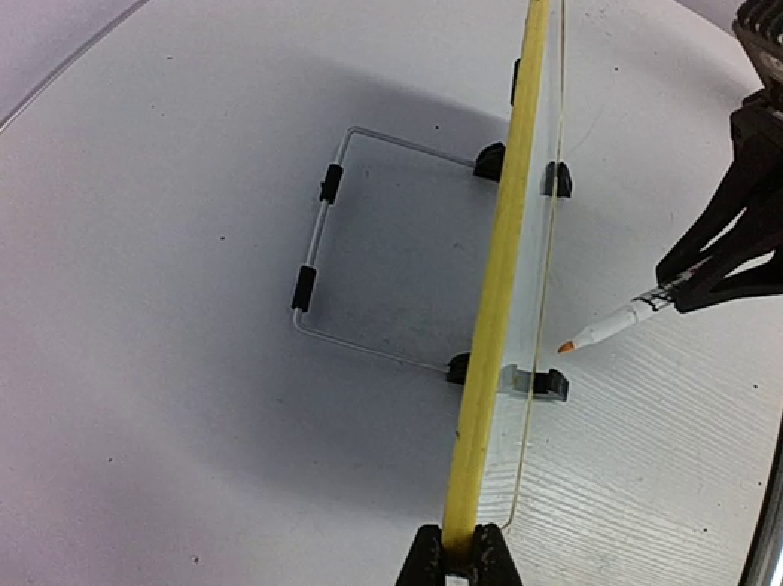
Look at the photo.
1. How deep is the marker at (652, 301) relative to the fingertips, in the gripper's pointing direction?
Around 11.9 centimetres
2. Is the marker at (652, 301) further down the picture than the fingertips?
No
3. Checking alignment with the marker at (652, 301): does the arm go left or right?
Right
